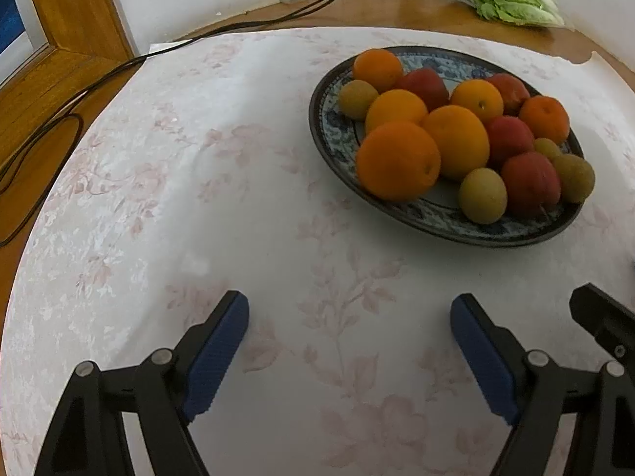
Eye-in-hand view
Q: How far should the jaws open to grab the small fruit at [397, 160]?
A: 35 millimeters
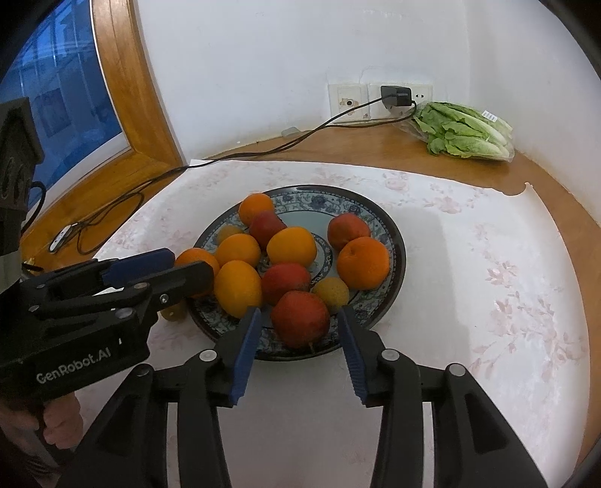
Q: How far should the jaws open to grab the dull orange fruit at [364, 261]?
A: 33 millimeters
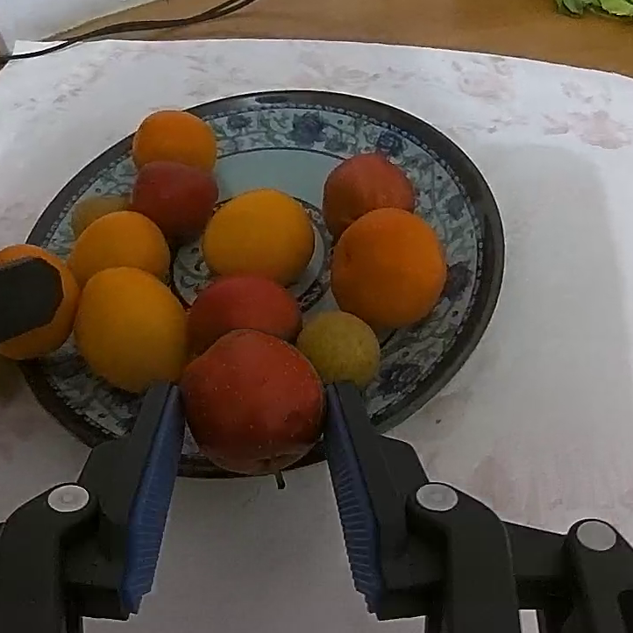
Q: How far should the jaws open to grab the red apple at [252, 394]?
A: 30 millimeters
